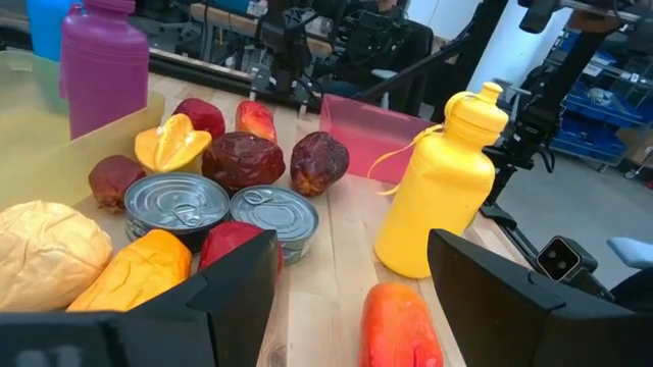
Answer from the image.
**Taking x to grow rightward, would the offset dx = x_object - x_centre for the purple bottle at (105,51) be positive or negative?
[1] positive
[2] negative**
2

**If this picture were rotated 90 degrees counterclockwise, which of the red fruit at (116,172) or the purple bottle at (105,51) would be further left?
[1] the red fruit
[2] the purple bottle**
2

